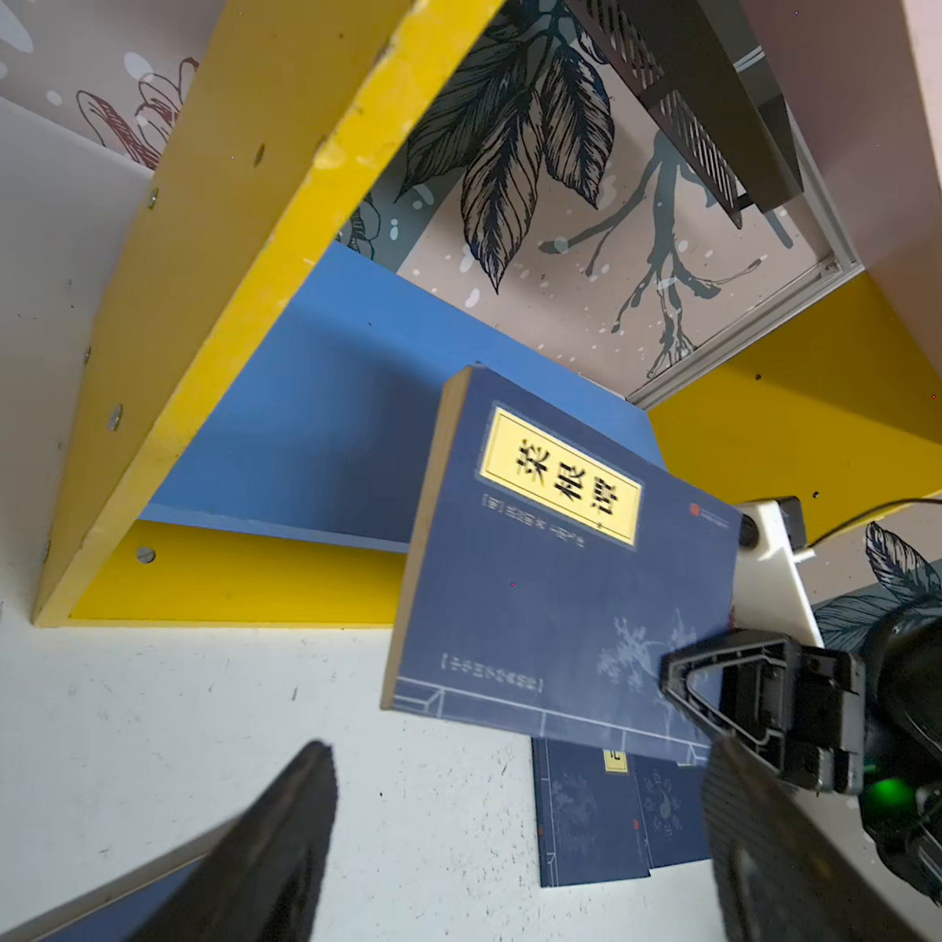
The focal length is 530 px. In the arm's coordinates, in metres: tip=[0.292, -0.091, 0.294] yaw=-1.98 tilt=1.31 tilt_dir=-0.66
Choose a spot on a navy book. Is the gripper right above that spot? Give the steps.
Navy book: at (571, 560)
Spot straight below the gripper: (91, 907)
Error right in the picture ~ 0.086 m
Error up in the picture ~ 0.104 m
Picture right, in the arm's axes = (cos(yaw), sin(yaw)) = (cos(-1.98), sin(-1.98)) = (-0.398, -0.917)
Picture up, in the arm's axes = (-sin(yaw), cos(yaw)) = (0.917, -0.398)
Move = error right * picture right + error up * picture up = 0.086 * (-0.398, -0.917) + 0.104 * (0.917, -0.398) = (0.061, -0.120) m
Goal = tip + move = (0.292, -0.091) + (0.061, -0.120) = (0.353, -0.211) m
Length of the move = sqrt(0.061**2 + (-0.120)**2) = 0.135 m
Lined up (within 0.02 m)? 0.135 >= 0.02, so no
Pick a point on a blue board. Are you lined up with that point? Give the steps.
Blue board: at (304, 462)
Spot straight below the gripper: (91, 907)
Error right in the picture ~ -0.015 m (as if seen from straight overhead; perspective puts the point's pixel right of the landing spot)
Error up in the picture ~ 0.149 m
Picture right, in the arm's axes = (cos(yaw), sin(yaw)) = (cos(-1.98), sin(-1.98)) = (-0.398, -0.917)
Picture up, in the arm's axes = (-sin(yaw), cos(yaw)) = (0.917, -0.398)
Move = error right * picture right + error up * picture up = -0.015 * (-0.398, -0.917) + 0.149 * (0.917, -0.398) = (0.143, -0.046) m
Goal = tip + move = (0.292, -0.091) + (0.143, -0.046) = (0.435, -0.137) m
Length of the move = sqrt(0.143**2 + (-0.046)**2) = 0.150 m
Lined up (within 0.02 m)? 0.150 >= 0.02, so no
